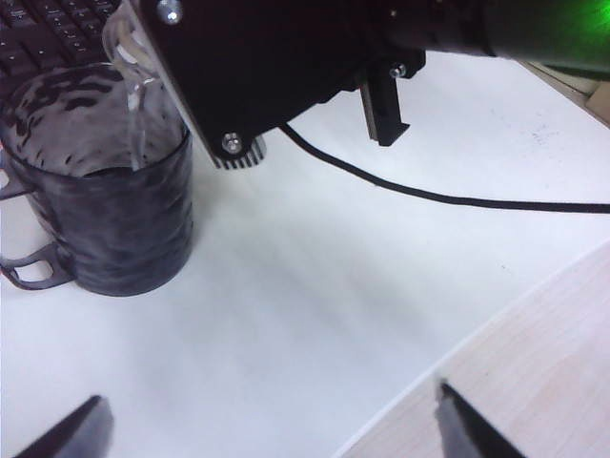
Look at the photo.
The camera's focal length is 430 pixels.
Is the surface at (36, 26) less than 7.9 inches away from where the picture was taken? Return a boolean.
false
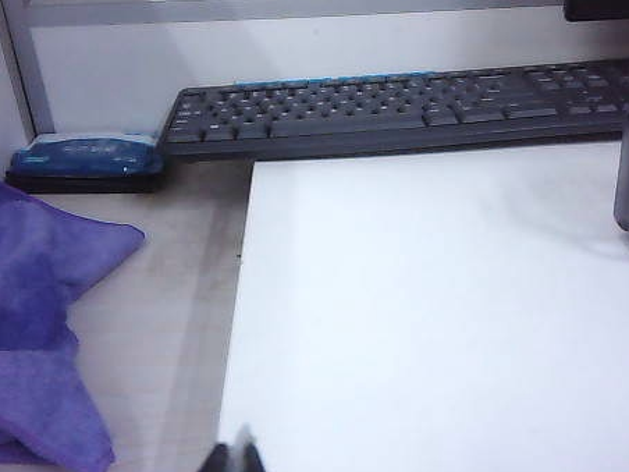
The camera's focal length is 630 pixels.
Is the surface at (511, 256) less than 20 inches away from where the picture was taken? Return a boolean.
true
